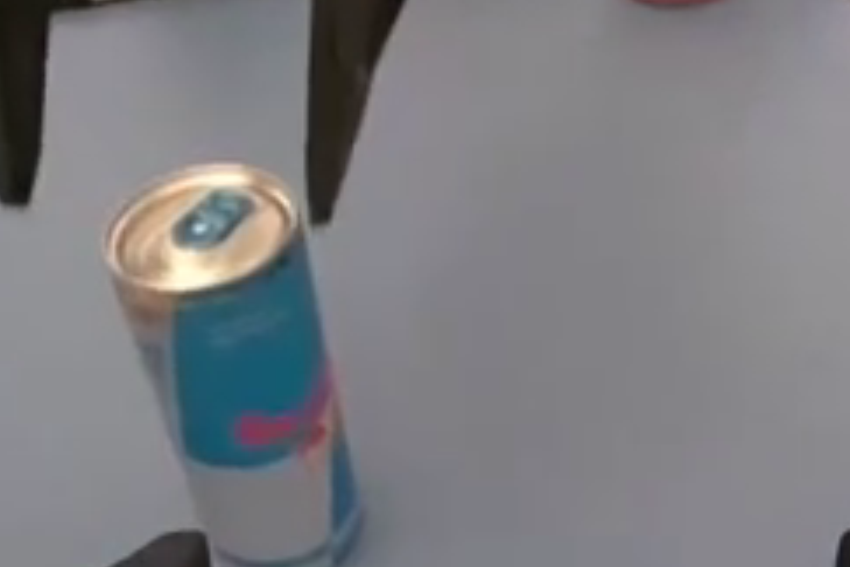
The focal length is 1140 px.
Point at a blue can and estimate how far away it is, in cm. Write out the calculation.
Position in the image: (239, 383)
Endpoints: (160, 406), (326, 350)
Size in the image = sqrt((326 - 160)**2 + (406 - 350)**2) = 175 px
Physical size ~ 5.1 cm
Depth = focal length * physical size / size in the image = 1140 * 5.1 / 175 = 33.2 cm
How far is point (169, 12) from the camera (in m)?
0.676
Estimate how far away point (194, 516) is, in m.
0.415
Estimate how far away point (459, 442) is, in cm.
43.1
